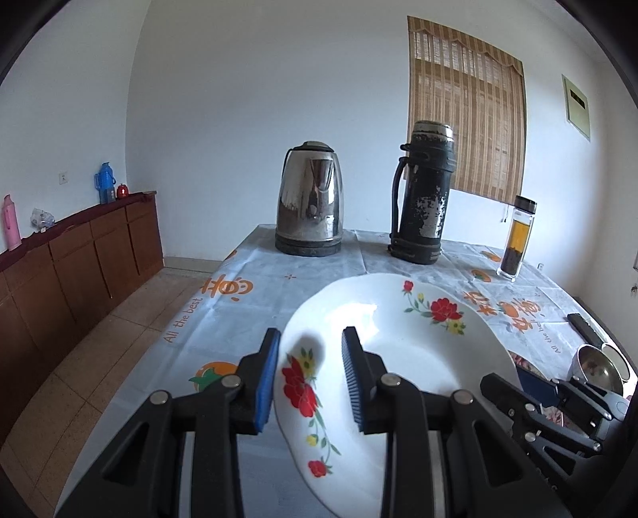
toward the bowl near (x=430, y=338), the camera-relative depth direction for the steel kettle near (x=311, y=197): closer
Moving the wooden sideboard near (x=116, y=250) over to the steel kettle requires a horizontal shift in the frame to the right.
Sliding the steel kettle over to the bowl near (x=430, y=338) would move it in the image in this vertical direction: down.
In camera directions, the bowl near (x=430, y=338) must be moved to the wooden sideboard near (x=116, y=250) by 1.63 meters to the left, 0.22 meters up and 1.30 meters forward.
